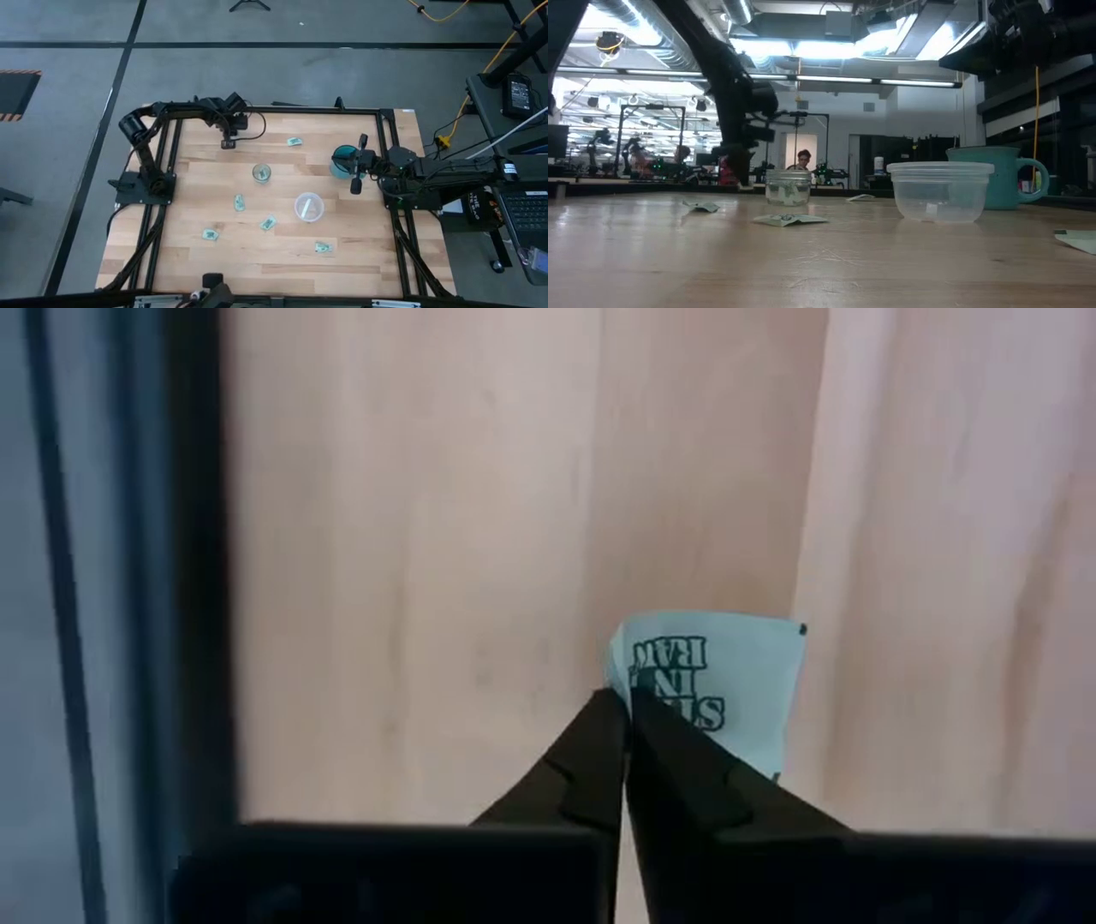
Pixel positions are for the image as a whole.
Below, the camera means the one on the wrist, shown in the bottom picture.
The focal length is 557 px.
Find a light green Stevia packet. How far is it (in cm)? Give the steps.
Location: (711, 688)
Endpoints: (606, 665), (791, 701)
Apparent size = sqrt((791 - 606)**2 + (701 - 665)**2) = 188 px
Physical size ~ 3.7 cm
Distance from the camera = focal length * physical size / apparent size = 557 * 3.7 / 188 = 11.0 cm
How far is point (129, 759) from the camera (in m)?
0.15
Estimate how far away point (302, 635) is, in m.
0.15
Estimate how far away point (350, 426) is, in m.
0.14
